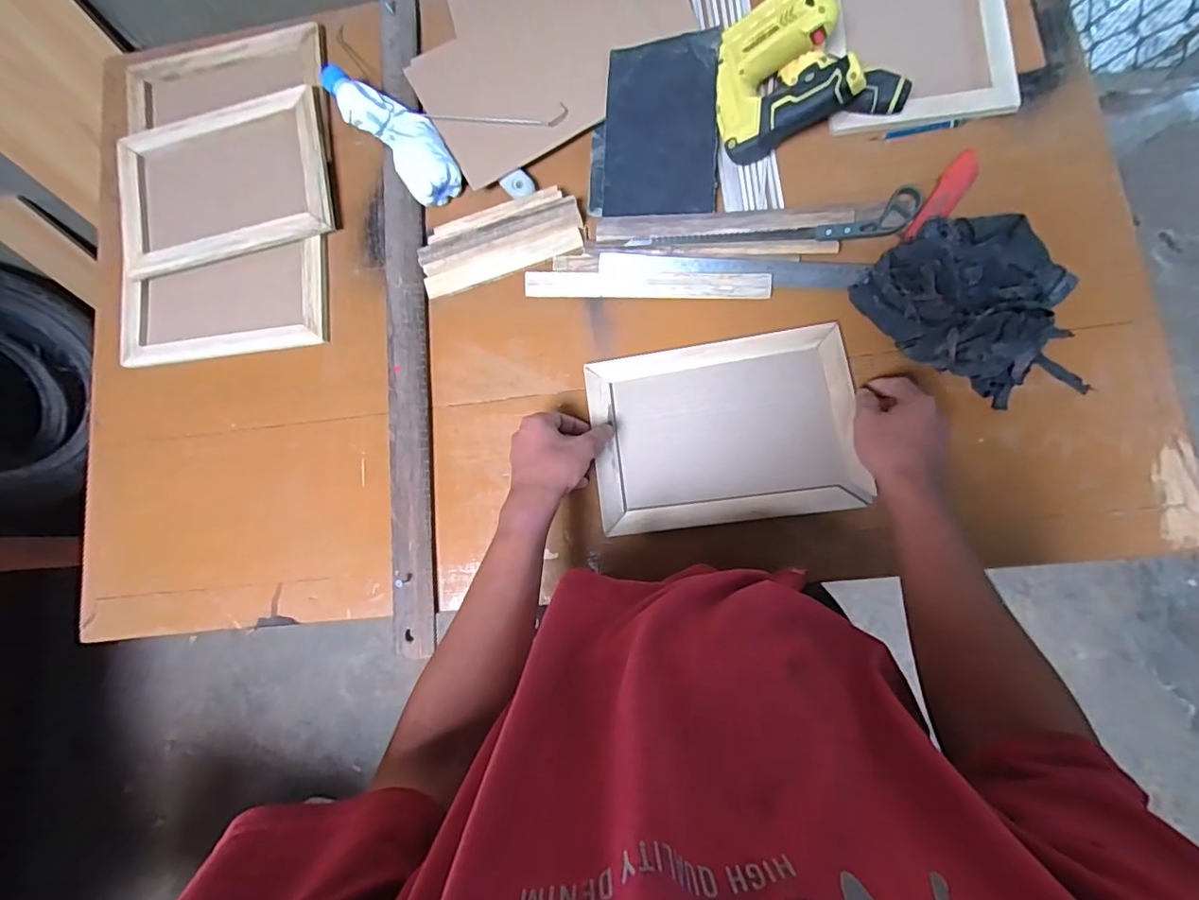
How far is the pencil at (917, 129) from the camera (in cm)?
65.7
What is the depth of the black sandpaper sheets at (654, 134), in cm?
67.8
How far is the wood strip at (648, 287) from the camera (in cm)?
66.6
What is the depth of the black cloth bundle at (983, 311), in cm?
58.4
